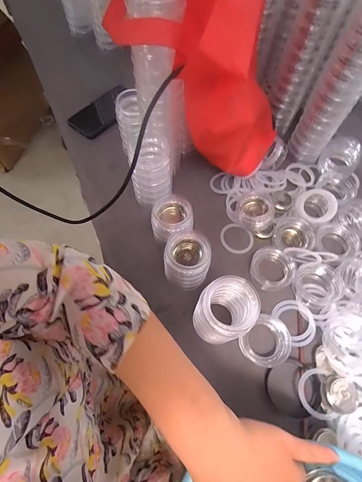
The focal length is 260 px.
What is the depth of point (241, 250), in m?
0.469
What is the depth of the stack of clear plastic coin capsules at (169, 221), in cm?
44.4
